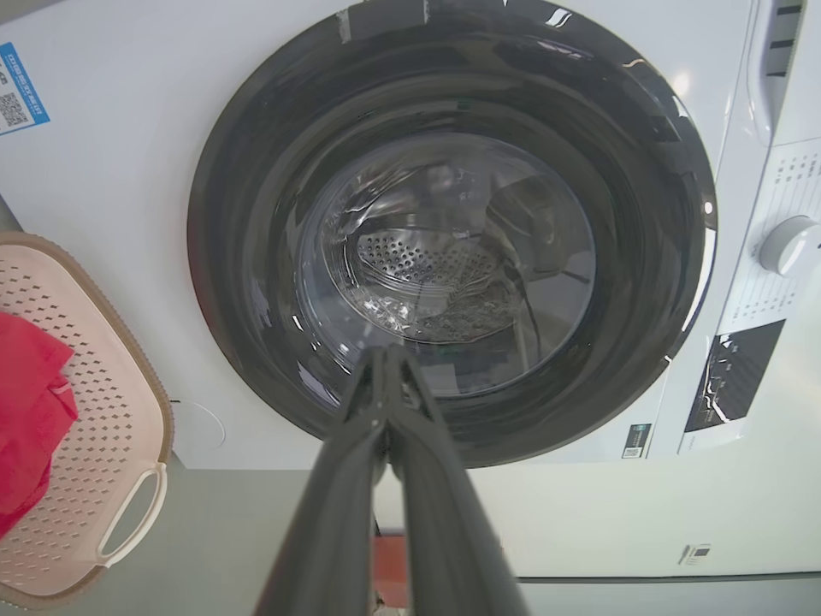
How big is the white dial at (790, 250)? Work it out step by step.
True size ≈ 5.7 cm
Endpoints: (776, 273), (810, 219)
Size in pixels = √((810 − 776)² + (273 − 219)²) = 64 px
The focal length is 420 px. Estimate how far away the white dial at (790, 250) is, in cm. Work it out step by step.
Distance = focal length × true size ÷ size in pixels = 420 × 5.7 ÷ 64 = 37.4 cm
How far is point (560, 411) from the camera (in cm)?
47.7
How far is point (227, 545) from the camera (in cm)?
84.1
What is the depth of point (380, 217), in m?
0.45
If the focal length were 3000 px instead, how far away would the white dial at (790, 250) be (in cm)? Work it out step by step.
Distance = focal length × true size ÷ size in pixels = 3000 × 5.7 ÷ 64 = 267.2 cm
